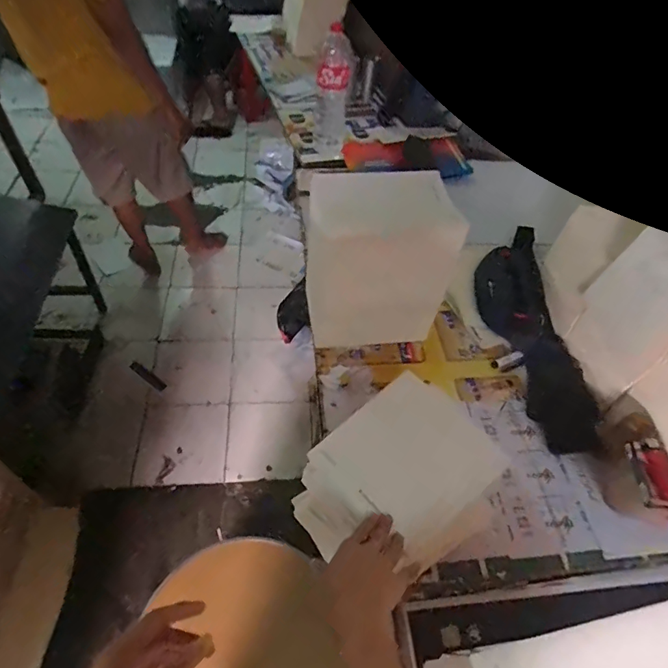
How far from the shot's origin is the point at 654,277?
2.358ft

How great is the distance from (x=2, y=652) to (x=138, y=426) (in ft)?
2.467

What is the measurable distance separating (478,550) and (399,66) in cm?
174.9

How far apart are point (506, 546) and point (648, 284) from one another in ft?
1.536

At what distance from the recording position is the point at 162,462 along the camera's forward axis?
163.4 cm

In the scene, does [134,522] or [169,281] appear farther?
[169,281]

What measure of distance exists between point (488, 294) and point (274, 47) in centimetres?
206.8

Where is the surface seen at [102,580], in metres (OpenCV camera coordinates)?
(-0.728, 0.777, 1.439)

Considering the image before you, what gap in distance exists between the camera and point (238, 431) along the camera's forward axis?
173.8 centimetres

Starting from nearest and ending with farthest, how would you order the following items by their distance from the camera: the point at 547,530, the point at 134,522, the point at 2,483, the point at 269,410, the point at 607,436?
the point at 547,530, the point at 607,436, the point at 2,483, the point at 134,522, the point at 269,410

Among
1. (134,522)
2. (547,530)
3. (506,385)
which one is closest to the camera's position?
(547,530)

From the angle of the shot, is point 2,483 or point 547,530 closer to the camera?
point 547,530

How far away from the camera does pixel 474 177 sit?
1.379 m

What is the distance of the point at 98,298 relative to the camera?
84.98 inches

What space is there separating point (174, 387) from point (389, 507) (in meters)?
1.421

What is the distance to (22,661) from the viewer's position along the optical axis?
3.707 ft

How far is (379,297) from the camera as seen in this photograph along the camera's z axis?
882mm

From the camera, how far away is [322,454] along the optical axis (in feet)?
2.193

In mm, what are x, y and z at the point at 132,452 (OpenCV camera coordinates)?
(-730, 429, 1652)

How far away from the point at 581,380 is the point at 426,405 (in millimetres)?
324

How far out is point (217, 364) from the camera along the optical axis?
1999mm

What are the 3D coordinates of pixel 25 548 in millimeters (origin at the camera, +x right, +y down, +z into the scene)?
(-784, 545, 1159)

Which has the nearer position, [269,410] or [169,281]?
[269,410]
